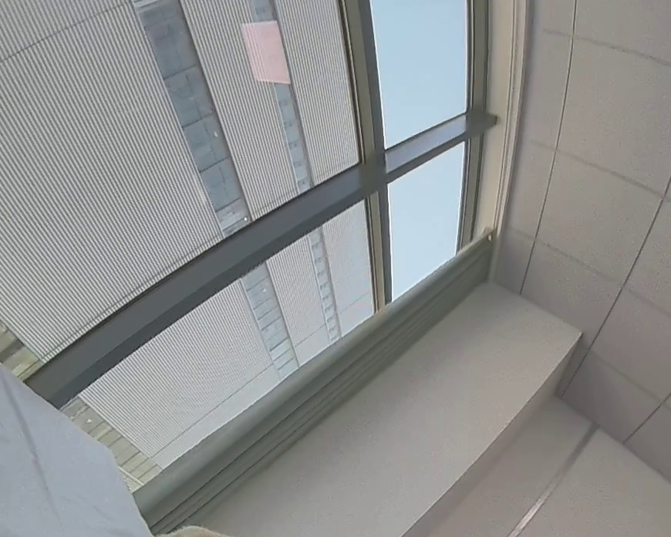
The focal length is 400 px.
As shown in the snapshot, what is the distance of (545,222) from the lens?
7.625 ft

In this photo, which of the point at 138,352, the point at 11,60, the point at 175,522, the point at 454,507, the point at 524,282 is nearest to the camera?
the point at 11,60

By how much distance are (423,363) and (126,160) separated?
1945 millimetres

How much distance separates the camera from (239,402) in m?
1.809

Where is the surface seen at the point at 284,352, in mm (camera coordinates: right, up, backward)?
(-249, -404, -1916)

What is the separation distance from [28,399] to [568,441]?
3.267 metres

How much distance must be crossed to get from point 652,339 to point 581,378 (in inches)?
27.54

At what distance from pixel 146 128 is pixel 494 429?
215.0cm

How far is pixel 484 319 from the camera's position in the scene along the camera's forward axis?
8.622 ft

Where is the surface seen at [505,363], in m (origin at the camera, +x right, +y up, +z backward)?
(1.064, -0.548, -2.347)

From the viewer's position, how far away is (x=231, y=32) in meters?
1.243

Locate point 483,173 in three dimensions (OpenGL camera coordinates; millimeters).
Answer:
(932, 626, -2537)

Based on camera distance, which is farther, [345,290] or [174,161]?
[345,290]

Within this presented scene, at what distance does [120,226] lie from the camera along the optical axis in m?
1.230

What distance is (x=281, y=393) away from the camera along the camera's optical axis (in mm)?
1833

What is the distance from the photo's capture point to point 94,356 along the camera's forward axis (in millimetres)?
1184

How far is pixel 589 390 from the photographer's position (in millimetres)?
2565

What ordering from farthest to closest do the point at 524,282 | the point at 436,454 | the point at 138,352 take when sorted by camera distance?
the point at 524,282, the point at 436,454, the point at 138,352

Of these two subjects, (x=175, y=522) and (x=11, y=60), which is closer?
(x=11, y=60)

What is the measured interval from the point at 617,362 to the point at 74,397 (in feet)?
9.778

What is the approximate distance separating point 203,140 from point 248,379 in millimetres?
1077

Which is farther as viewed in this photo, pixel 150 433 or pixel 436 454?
pixel 436 454

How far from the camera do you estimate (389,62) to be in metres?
1.766
